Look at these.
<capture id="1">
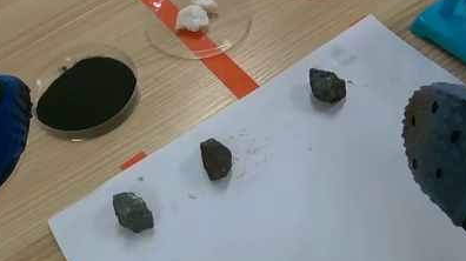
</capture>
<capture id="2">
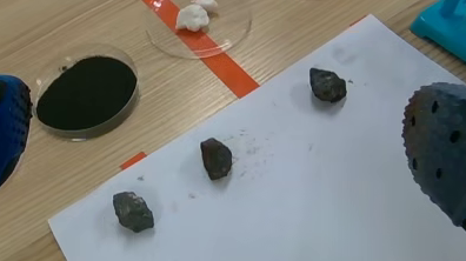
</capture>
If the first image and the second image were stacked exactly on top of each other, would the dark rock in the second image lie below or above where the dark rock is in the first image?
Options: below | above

above

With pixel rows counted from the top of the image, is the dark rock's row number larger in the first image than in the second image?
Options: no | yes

yes

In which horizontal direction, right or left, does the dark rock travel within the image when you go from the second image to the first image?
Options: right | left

left

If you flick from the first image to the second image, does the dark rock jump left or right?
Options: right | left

right

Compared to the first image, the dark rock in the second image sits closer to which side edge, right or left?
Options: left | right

right

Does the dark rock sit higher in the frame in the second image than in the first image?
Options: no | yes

yes

